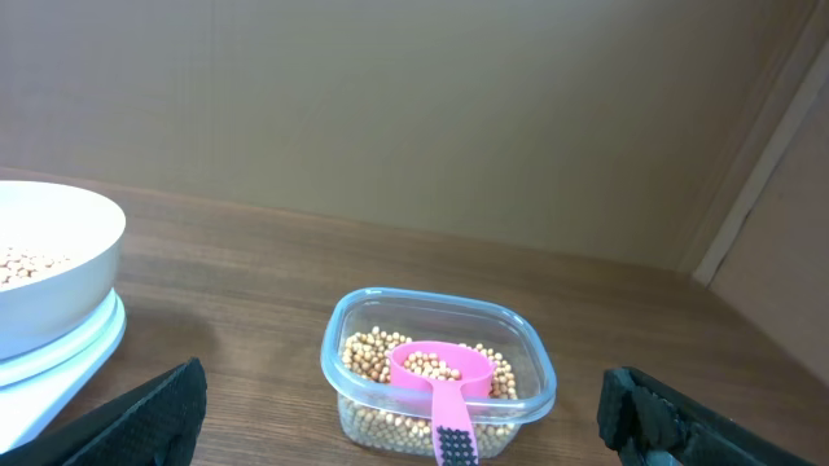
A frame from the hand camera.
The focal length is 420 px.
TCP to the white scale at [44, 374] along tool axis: 0.133 metres.
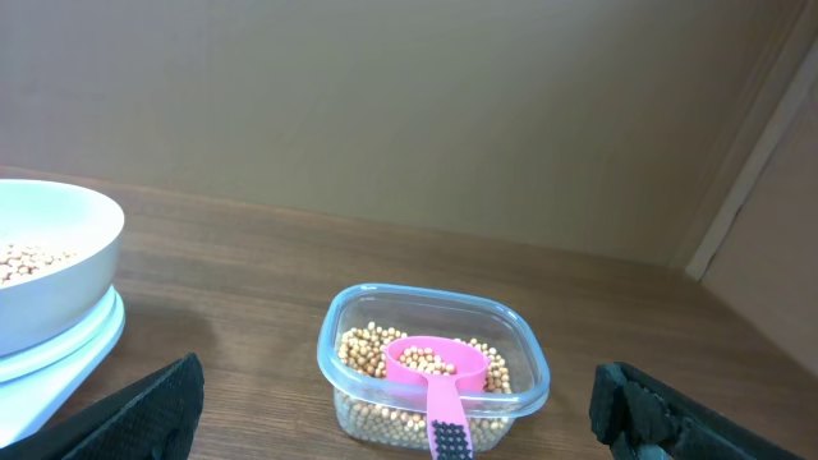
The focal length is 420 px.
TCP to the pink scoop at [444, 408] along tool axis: 0.093 metres.
